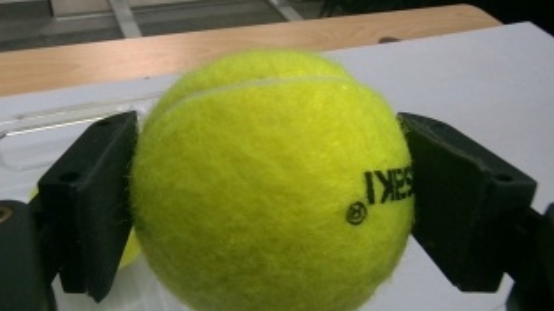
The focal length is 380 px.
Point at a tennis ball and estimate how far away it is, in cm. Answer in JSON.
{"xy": [273, 201], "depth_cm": 7.5}
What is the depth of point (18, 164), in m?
0.276
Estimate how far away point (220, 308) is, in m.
0.084
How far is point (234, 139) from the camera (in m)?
0.076
